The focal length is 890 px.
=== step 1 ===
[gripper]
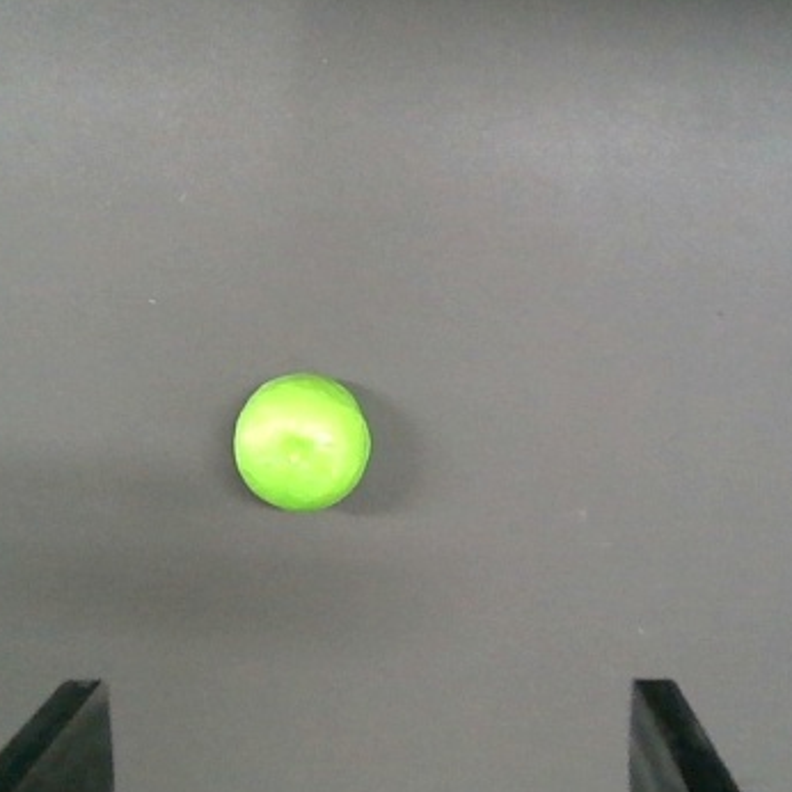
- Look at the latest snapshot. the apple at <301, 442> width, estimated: 0.077 m
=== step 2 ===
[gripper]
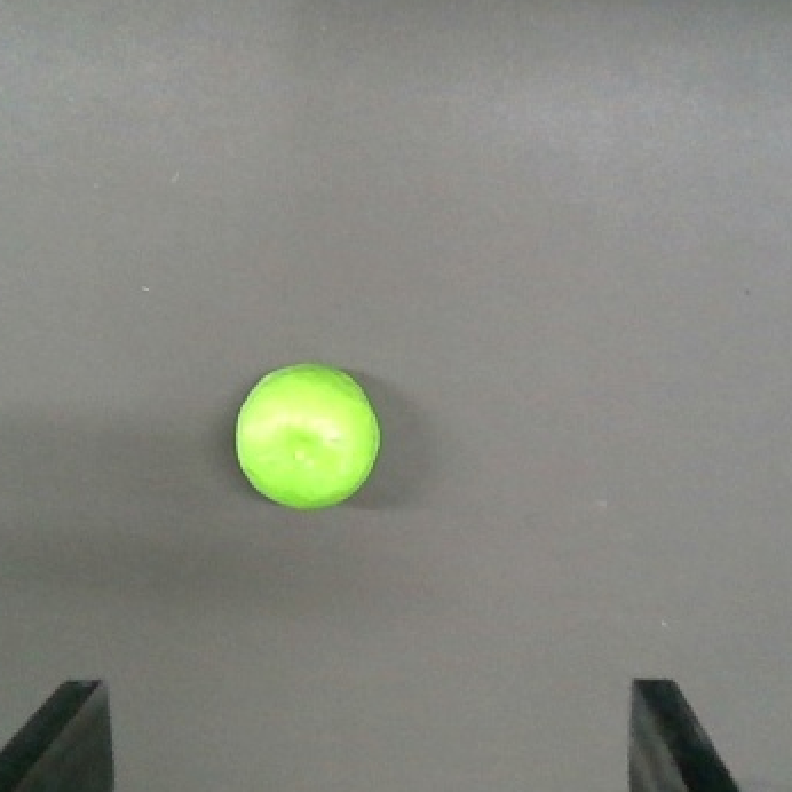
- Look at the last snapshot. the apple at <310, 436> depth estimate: 0.449 m
